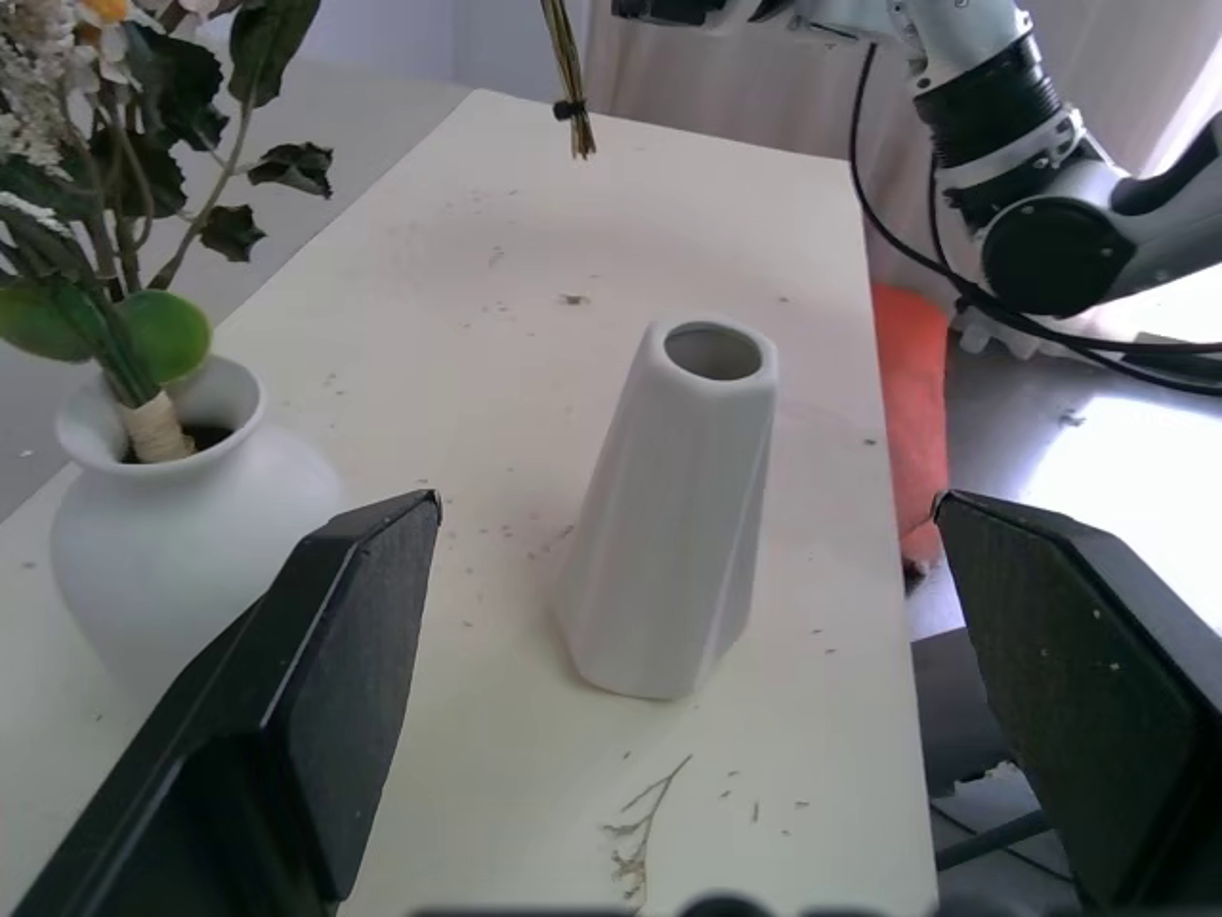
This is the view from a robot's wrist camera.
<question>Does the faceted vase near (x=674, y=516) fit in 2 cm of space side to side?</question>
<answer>Nope.</answer>
